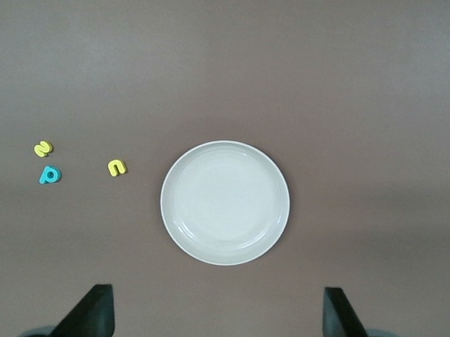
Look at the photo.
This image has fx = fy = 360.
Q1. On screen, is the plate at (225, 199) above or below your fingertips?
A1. above

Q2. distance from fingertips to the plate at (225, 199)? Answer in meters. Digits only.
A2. 0.404

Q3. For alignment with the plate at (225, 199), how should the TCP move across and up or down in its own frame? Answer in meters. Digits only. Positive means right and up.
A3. [-0.016, -0.042]

